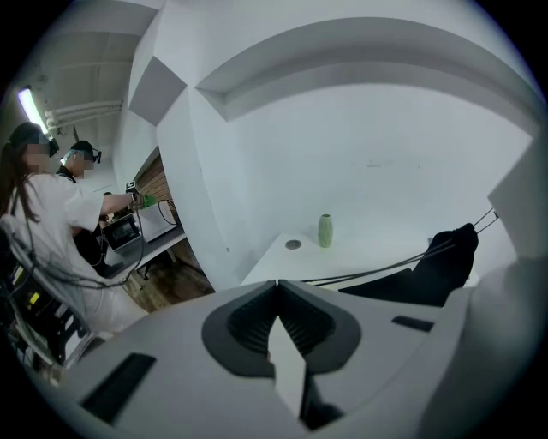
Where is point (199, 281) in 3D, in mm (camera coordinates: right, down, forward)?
(-974, 776, 1415)

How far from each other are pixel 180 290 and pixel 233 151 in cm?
179.9

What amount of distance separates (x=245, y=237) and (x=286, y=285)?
57.6cm

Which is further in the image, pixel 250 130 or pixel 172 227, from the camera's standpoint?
pixel 172 227

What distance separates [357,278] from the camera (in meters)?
0.319

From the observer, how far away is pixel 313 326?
0.211ft

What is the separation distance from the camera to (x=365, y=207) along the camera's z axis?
1.330 ft

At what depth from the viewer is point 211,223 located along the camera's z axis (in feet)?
1.710

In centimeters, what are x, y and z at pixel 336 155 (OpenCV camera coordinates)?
(20.0, -21.6, 37.7)

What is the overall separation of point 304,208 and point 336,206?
0.127m

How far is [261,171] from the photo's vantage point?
51.7 centimetres

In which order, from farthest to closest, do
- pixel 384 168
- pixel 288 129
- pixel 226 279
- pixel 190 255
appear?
pixel 190 255
pixel 226 279
pixel 288 129
pixel 384 168

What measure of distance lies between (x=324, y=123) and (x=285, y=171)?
21.9 cm

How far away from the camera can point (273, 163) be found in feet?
1.576

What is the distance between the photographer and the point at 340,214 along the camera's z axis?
18.05 inches

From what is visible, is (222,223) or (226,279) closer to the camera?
(222,223)

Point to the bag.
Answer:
[441, 261]

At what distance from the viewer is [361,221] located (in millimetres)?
432
